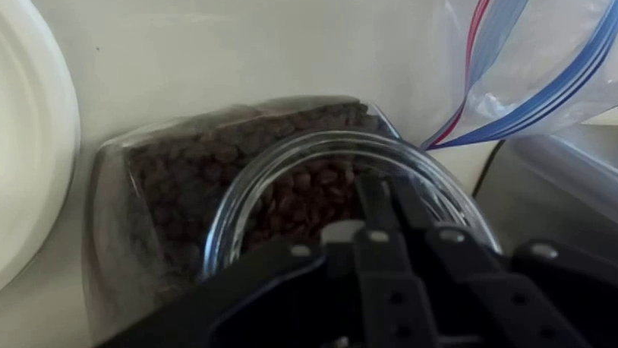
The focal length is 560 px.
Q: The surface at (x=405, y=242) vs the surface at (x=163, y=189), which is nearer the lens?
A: The surface at (x=405, y=242)
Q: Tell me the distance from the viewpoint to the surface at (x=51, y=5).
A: 238mm
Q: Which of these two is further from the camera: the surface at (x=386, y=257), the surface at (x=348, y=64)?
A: The surface at (x=348, y=64)
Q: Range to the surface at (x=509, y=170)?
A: 492mm
